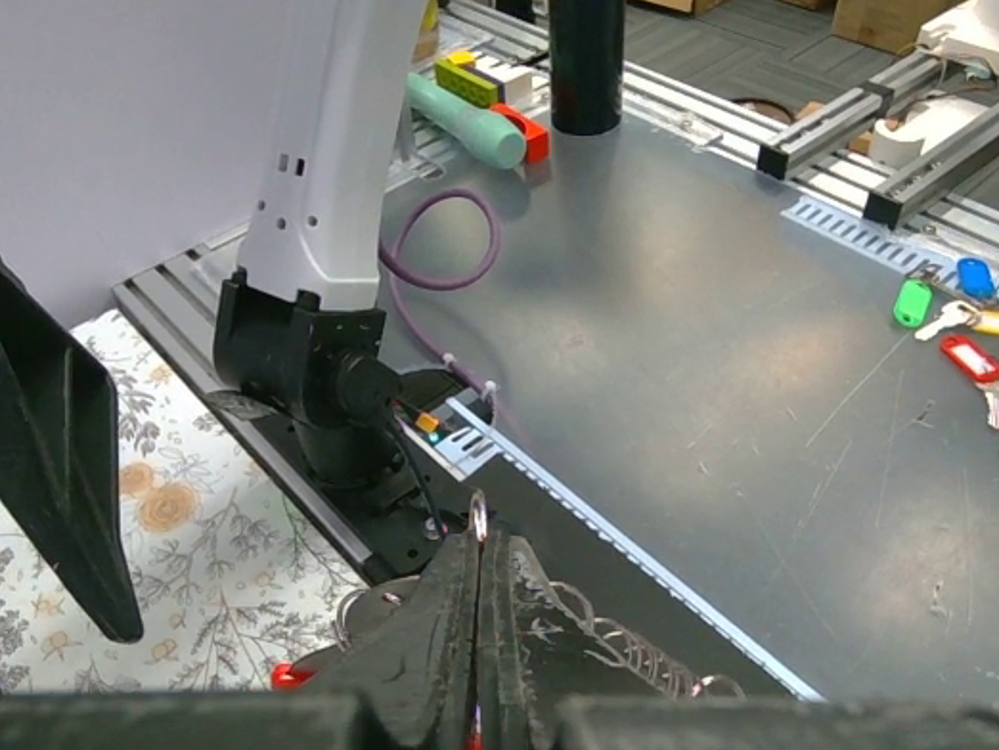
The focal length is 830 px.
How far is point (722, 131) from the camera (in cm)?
79.5
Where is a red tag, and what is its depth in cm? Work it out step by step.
Pixel: (961, 351)
Edge pixels: (945, 337), (995, 378)
Size in the image = √((995 - 945)² + (378 - 337)²) = 65 px
Physical size ≈ 4.5 cm
Depth = focal length · physical size / size in the image = 830 · 4.5 / 65 = 57.5 cm
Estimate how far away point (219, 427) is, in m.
0.59
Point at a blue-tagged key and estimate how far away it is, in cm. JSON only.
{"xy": [978, 287], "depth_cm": 61.2}
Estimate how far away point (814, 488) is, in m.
0.51
